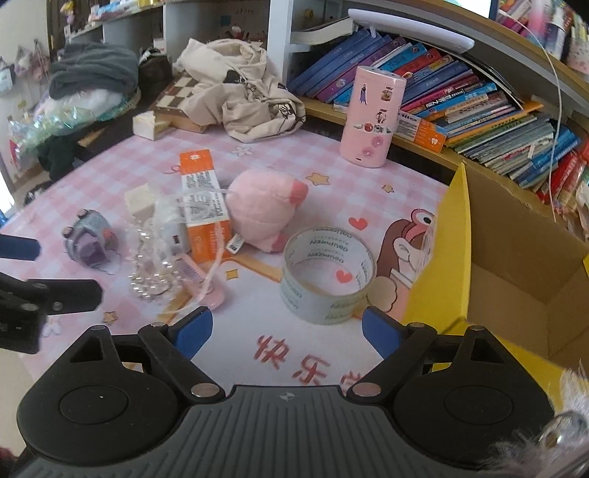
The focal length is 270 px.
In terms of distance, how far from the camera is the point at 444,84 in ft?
1.31

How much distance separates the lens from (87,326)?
8.18 inches

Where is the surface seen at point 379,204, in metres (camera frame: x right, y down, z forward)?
(0.136, -0.057, 0.373)

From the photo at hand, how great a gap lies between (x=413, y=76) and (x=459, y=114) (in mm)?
120

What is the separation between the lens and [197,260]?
0.886 ft

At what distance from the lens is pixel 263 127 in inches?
18.57

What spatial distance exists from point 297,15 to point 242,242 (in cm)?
50.3

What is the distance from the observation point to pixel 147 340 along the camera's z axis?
0.08 meters

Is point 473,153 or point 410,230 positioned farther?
point 473,153

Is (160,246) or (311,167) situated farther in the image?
(311,167)

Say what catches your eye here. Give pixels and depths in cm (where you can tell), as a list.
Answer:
- open box [515, 272]
- tape roll [327, 274]: 28.0 cm
- pink cylinder [372, 116]: 37.9 cm

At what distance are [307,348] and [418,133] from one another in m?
0.44

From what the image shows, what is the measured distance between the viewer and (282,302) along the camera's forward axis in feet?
0.83

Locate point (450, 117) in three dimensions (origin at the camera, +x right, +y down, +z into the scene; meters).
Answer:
(0.336, -0.259, 0.439)

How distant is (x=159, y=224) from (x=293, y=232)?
0.15 meters

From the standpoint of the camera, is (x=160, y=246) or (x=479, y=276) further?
(x=479, y=276)

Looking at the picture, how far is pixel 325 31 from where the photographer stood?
1.344ft

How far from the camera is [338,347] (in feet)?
0.74
